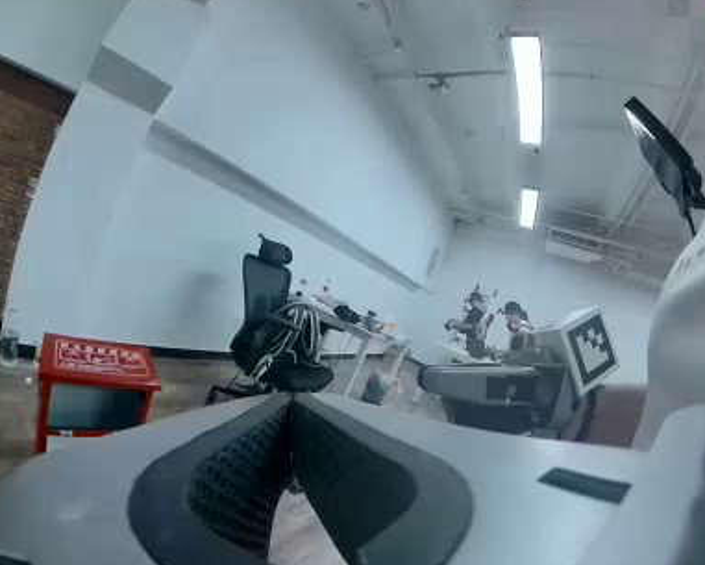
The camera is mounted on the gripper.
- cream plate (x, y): No cream plate visible.
- depth of the box at (97, 391): 1.9 feet.
- pixel (531, 238) depth value: 17.4 feet.
